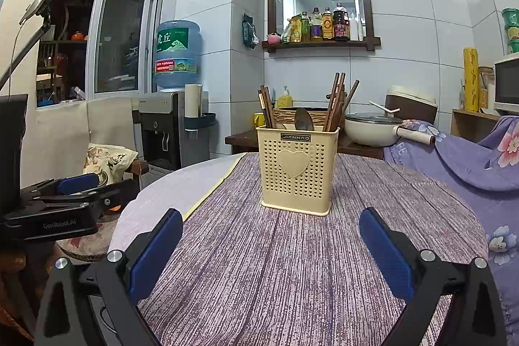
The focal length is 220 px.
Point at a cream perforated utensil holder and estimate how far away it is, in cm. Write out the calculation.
Location: (297, 160)
Opposite edges: (259, 164), (332, 172)
Apparent size = sqrt((332 - 259)^2 + (172 - 164)^2) = 73 px
Physical size: about 13.4 cm
Depth = focal length * physical size / apparent size = 220 * 13.4 / 73 = 40.4 cm
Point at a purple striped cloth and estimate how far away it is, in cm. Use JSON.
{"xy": [259, 291], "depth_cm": 21.3}
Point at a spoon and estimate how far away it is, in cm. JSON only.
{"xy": [302, 120], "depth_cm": 41.7}
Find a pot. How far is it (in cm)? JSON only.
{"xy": [370, 129], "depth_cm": 86.3}
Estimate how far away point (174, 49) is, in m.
1.018
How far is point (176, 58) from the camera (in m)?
1.037
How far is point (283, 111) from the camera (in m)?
1.055
